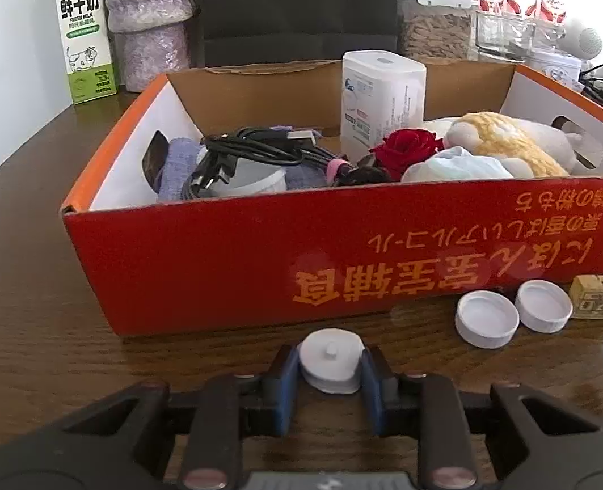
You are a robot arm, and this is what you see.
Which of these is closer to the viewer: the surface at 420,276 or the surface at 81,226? surface at 81,226
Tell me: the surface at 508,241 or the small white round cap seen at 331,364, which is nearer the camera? small white round cap seen at 331,364
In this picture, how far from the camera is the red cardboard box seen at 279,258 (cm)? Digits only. 16.4
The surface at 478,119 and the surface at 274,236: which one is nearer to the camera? surface at 274,236
